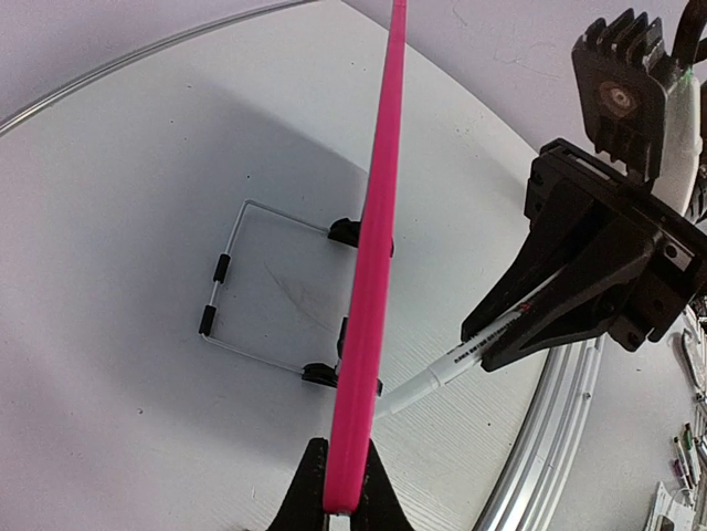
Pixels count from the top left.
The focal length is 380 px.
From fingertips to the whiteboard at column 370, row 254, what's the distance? 5.7 centimetres
